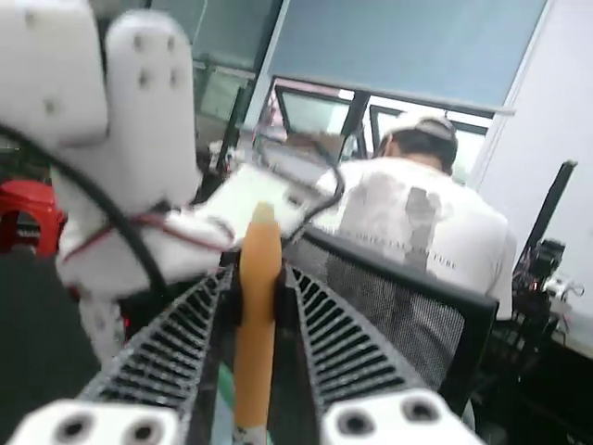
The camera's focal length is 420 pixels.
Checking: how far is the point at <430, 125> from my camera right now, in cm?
90.3cm
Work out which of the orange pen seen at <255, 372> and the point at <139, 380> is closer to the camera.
the point at <139, 380>
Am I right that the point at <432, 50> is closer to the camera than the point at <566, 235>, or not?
no
